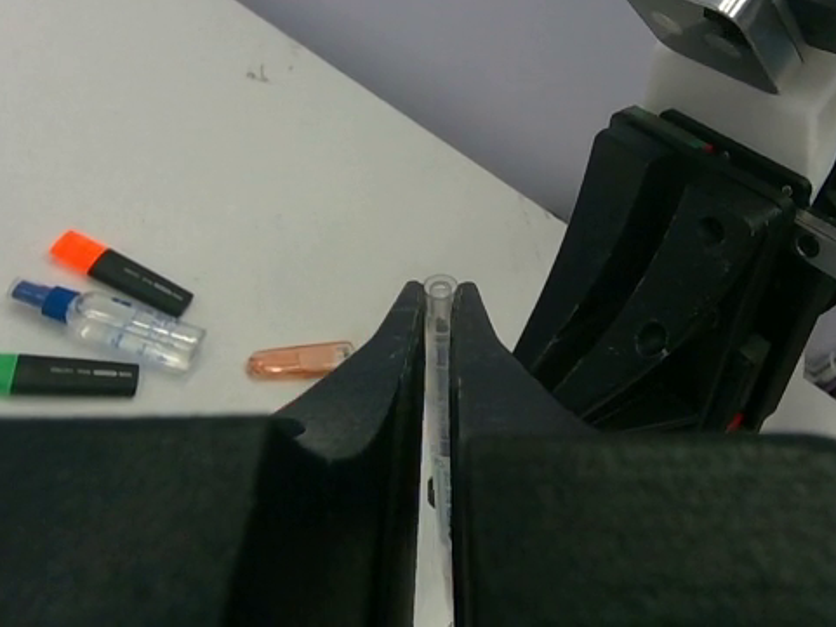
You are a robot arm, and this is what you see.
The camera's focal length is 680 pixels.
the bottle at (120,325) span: 129 mm.
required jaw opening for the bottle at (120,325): 35 mm.
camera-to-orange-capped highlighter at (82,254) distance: 505 mm.
